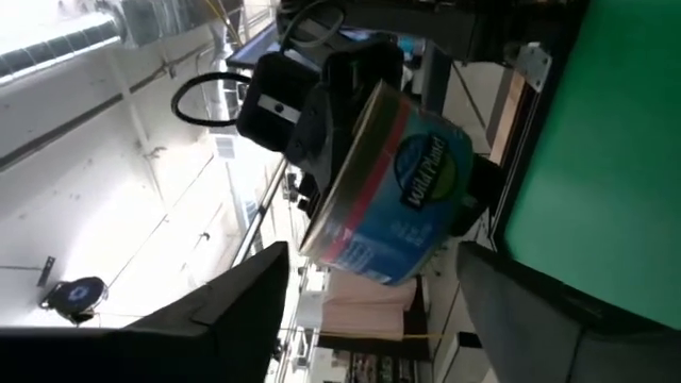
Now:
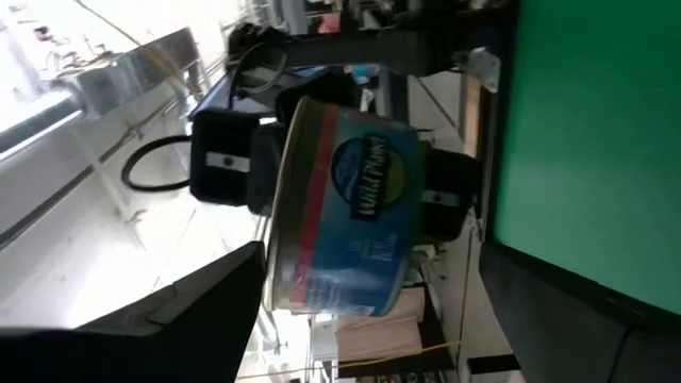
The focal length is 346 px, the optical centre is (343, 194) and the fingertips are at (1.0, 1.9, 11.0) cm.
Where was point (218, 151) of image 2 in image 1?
[272, 96]
